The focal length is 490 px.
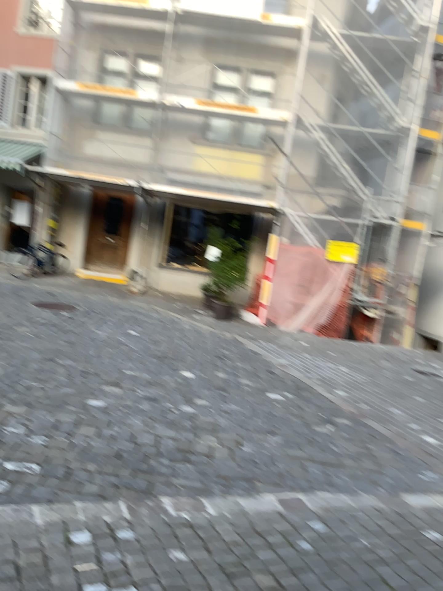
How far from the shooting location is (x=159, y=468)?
10.4 feet

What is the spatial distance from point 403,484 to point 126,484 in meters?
2.02

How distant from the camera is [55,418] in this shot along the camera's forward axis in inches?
144

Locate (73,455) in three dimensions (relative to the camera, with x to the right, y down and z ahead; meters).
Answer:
(-0.94, 1.06, 3.13)

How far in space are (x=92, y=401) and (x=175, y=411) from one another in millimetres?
715

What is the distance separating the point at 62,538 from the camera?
7.47 feet

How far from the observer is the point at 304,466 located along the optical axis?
11.9 feet

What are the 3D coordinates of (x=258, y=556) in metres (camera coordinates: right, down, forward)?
(0.19, 1.31, 2.41)

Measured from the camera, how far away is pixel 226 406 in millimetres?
4668

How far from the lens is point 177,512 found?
2670 mm

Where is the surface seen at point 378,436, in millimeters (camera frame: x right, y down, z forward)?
(1468, 1370, 4555)

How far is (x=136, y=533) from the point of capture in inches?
94.9

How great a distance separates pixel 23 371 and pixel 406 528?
11.3ft

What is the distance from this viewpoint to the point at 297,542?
2.59 meters

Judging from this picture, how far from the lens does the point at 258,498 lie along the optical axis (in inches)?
118
